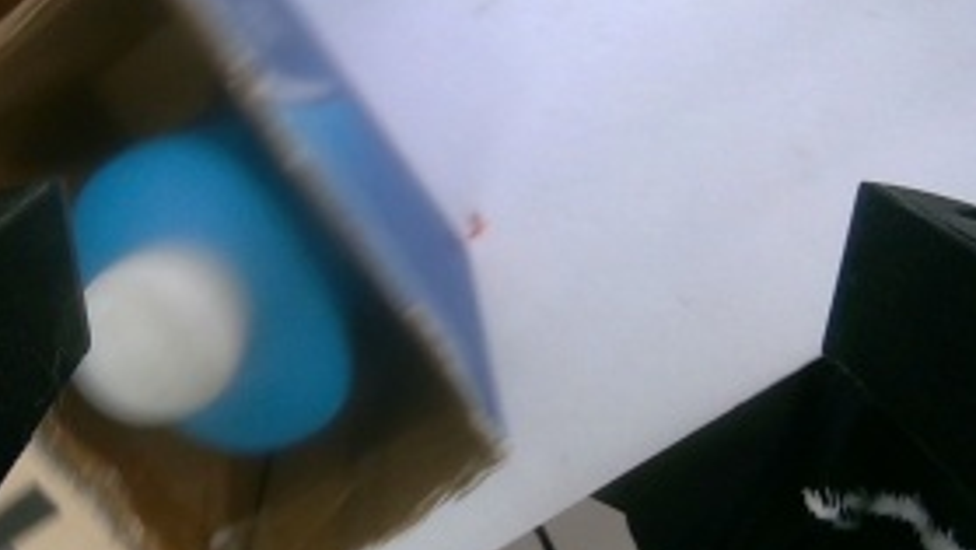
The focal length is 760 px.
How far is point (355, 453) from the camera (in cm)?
23.4
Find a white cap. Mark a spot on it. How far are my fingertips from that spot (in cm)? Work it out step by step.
Where the fingertips would meet: pixel (443, 229), depth ≈ 11.4 cm
White cap: pixel (162, 303), depth ≈ 14.5 cm
Forward = object depth − fingertip depth = 14.5 − 11.4 = 3.1 cm
Right of the fingertips ≈ -5.1 cm
Down from the fingertips ≈ 1.6 cm
Distance = √(forward² + right² + down²) = √(3.1² + (-5.1)² + 1.6²) = 6.2 cm
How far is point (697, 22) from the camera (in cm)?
31.6
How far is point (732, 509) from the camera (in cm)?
45.0
